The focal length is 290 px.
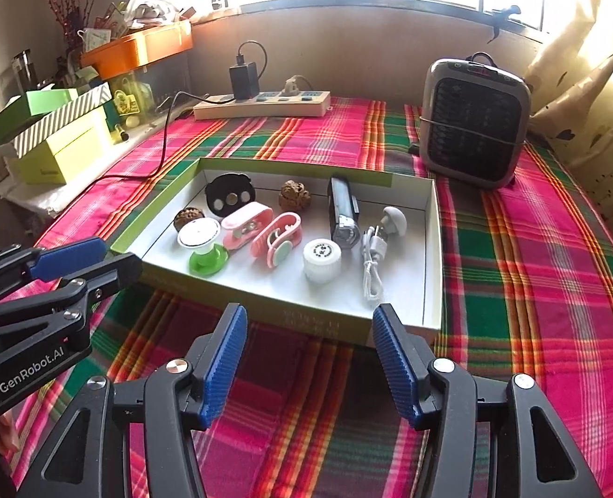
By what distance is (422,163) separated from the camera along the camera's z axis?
31.7 centimetres

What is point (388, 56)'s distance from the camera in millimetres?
464

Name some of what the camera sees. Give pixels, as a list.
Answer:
- box (433, 251)

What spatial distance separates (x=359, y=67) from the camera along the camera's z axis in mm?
501

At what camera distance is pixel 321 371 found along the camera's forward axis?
0.164m

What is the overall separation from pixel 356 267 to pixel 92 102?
0.548m

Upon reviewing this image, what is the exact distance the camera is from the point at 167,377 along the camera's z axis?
0.071m

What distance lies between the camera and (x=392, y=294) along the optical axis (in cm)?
19.7

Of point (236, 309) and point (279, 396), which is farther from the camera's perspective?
point (279, 396)

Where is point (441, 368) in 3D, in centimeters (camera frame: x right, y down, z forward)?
(4.1, 3.6, 7.5)

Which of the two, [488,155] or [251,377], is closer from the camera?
[251,377]

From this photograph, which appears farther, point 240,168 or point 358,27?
point 358,27

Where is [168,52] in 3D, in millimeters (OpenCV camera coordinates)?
(-300, -423, 464)

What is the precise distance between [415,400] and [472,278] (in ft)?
0.545

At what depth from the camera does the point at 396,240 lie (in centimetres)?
23.1

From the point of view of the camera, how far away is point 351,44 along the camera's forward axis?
0.470 metres

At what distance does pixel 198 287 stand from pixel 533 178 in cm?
42.3

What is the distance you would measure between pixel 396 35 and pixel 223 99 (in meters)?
0.366
